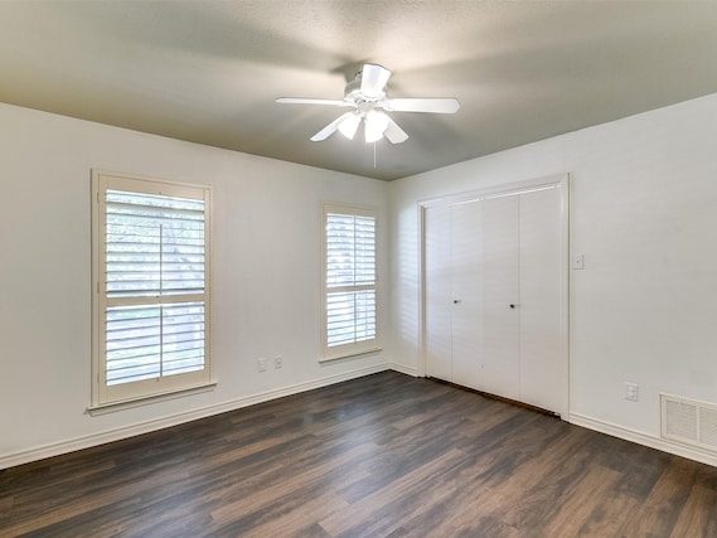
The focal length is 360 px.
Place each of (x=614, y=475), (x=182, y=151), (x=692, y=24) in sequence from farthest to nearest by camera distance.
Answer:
(x=182, y=151), (x=614, y=475), (x=692, y=24)

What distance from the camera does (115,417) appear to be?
106 inches

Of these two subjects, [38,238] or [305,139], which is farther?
[305,139]

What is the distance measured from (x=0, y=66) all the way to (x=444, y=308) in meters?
3.95

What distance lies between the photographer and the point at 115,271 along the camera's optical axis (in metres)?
2.63

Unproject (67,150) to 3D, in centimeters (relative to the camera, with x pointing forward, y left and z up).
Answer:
(250, 208, 84)

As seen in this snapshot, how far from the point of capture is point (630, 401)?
2.79 metres

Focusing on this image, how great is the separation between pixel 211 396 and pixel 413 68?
2.99 metres

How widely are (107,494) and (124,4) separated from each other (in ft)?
8.26

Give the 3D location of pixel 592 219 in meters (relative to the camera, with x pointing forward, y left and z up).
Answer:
(2.97, -1.86, 0.39)

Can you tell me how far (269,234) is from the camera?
140 inches

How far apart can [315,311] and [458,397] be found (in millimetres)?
1685

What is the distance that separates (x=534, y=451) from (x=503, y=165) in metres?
2.45

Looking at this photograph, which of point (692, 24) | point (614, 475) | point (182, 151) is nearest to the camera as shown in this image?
point (692, 24)

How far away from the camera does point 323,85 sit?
2.15 metres

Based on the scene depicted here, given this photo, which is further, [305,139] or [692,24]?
[305,139]

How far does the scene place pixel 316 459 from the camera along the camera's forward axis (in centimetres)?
247

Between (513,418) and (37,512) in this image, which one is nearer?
(37,512)

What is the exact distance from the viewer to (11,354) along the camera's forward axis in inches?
90.4

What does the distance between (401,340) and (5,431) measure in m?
3.62

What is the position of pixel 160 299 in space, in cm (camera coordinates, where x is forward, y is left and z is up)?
(281, 158, -24)

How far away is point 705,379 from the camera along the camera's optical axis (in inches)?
97.8

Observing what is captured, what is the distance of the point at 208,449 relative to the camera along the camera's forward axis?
8.51 ft
